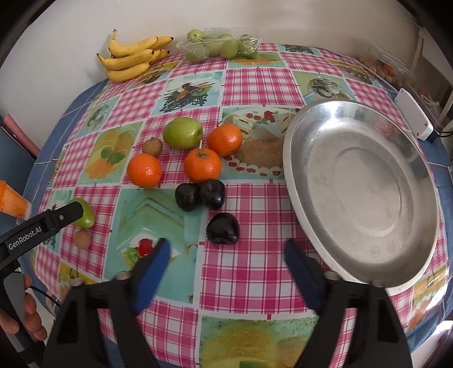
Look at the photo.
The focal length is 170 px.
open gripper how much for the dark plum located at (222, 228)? 2.7 cm
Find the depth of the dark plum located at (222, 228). 13.6 cm
